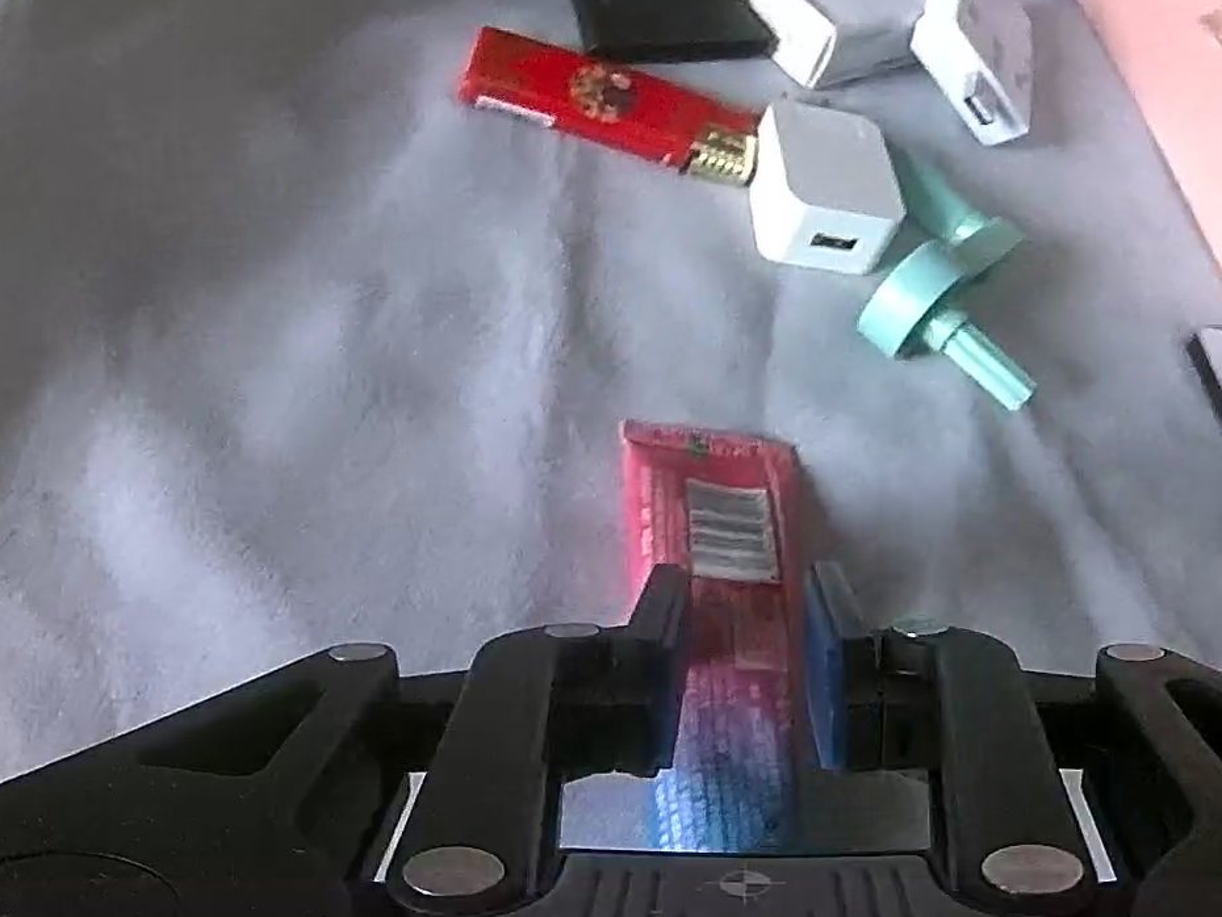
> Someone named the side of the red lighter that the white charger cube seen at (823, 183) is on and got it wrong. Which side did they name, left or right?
left
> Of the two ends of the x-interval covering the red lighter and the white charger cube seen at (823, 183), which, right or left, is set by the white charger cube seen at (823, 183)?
right
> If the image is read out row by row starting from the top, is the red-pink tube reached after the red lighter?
yes
